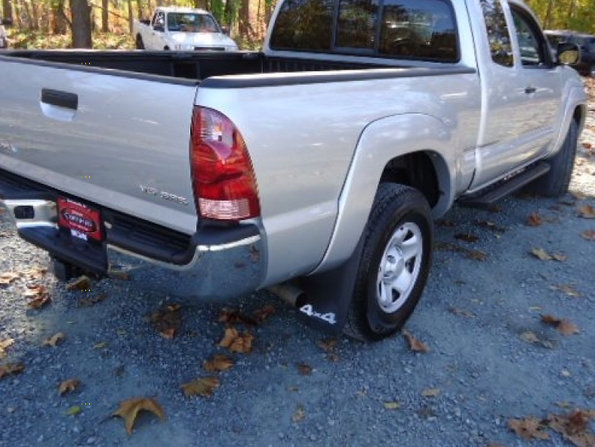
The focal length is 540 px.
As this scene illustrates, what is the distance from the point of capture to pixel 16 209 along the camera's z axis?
2.67 meters

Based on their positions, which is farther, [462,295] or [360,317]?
[462,295]

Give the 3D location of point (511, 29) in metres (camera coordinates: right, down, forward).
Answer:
(1.66, -1.49, 4.06)

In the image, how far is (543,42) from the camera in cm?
479

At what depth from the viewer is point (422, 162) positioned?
342 centimetres

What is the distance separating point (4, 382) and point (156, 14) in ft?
50.7

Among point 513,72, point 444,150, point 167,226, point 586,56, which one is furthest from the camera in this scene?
point 586,56

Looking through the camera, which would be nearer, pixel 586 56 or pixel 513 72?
pixel 513 72

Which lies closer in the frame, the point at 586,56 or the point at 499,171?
the point at 499,171

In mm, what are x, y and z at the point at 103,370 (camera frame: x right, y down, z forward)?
(-987, 746, 2830)

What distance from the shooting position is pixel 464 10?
3.56m

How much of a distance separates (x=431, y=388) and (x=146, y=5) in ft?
121

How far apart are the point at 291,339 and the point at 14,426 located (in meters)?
1.41

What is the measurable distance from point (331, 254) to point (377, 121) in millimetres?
683

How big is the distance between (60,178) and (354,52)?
2455mm

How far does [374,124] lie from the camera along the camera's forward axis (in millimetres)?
2580

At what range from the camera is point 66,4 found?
27.0 metres

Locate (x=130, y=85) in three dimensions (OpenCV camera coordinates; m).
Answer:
(-0.67, -0.55, 2.18)

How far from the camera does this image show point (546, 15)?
28.5 metres

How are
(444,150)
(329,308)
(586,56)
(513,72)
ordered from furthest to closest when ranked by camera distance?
1. (586,56)
2. (513,72)
3. (444,150)
4. (329,308)

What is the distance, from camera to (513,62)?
4.03 meters

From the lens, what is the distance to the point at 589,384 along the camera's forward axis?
2.84m

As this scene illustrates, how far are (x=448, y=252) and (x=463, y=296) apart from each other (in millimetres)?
705
